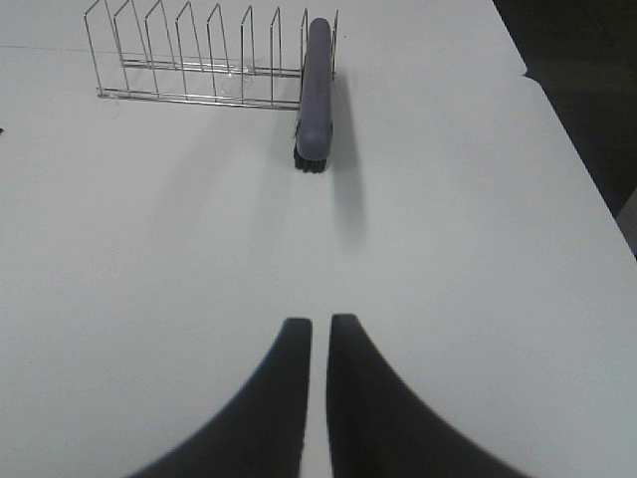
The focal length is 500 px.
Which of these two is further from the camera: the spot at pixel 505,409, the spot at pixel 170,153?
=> the spot at pixel 170,153
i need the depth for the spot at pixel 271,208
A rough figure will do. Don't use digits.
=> five hundred twelve millimetres
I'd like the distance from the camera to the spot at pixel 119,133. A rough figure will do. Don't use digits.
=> five hundred ninety-three millimetres
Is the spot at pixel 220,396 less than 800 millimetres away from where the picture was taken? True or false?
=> true
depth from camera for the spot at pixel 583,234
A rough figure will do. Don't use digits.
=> five hundred one millimetres
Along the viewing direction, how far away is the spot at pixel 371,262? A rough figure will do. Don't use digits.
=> four hundred sixty-five millimetres
